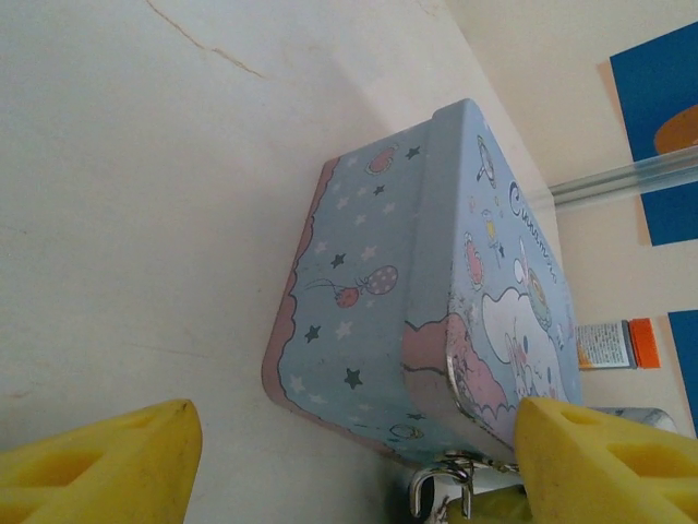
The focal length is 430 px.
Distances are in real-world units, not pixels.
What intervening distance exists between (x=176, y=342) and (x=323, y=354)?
4.6 cm

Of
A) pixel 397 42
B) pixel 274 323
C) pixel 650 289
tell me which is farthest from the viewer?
pixel 650 289

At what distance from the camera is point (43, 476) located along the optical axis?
6.8 cm

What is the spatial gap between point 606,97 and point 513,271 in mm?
557

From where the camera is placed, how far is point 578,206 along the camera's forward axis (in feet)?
2.538

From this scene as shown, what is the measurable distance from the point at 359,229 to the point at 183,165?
65mm

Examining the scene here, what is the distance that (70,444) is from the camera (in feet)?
0.237

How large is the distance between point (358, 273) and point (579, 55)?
54.4cm

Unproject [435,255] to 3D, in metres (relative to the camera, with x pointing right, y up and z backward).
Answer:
(0.026, 0.001, -0.130)

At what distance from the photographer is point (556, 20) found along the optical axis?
0.490m

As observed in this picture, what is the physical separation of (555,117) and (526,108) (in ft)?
0.169

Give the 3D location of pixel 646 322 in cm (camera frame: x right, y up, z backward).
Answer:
(30.3, -6.5, -43.5)

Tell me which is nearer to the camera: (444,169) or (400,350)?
(400,350)

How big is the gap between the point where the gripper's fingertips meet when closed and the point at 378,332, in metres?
0.037

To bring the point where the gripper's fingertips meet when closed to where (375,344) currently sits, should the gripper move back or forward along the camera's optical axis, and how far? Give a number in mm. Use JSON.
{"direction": "forward", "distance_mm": 32}

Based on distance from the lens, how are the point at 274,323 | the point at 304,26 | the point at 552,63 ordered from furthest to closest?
the point at 552,63 > the point at 304,26 > the point at 274,323

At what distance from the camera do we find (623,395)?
639 millimetres

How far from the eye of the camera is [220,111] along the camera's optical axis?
164mm

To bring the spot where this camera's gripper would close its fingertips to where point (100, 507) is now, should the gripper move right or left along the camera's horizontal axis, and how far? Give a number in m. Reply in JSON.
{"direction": "left", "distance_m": 0.037}

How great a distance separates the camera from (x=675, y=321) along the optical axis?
63.6 cm

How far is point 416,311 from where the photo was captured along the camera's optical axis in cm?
12.3

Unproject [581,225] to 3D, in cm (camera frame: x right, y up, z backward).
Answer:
(41.6, 6.1, -76.6)

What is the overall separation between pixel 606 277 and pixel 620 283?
0.021 metres

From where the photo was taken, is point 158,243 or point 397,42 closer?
point 158,243

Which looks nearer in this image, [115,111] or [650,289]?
[115,111]

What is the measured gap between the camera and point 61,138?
0.380ft

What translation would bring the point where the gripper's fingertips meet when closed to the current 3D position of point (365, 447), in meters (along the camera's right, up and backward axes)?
(0.006, -0.051, -0.102)
